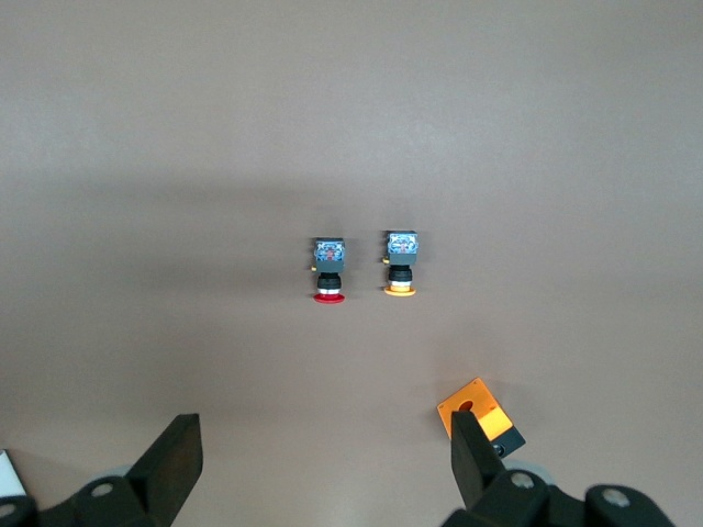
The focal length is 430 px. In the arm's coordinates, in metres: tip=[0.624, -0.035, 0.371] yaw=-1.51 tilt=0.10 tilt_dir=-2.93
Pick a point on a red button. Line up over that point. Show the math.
Red button: at (328, 270)
Where the gripper would land: (337, 253)
Error right in the image ≈ -0.010 m
Error up in the image ≈ -0.021 m
Image right, in the arm's axes = (cos(yaw), sin(yaw)) = (cos(-1.51), sin(-1.51)) = (0.061, -0.998)
Image up, in the arm's axes = (-sin(yaw), cos(yaw)) = (0.998, 0.061)
Move = error right · image right + error up · image up = -0.010 · (0.061, -0.998) + (-0.021) · (0.998, 0.061) = (-0.022, 0.009) m
Goal = tip + move = (0.624, -0.035) + (-0.022, 0.009) = (0.602, -0.026) m
Distance to move = √((-0.022)² + 0.009²) = 0.024 m
Lined up already (within 0.02 m)? 0.024 ≥ 0.02, so no
